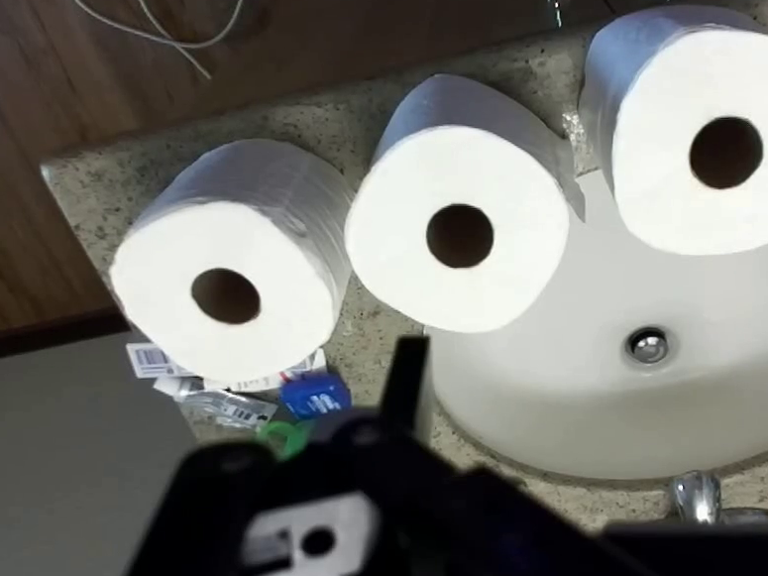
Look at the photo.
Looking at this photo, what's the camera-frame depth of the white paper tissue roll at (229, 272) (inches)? 18.7
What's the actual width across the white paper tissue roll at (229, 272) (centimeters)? 16.7
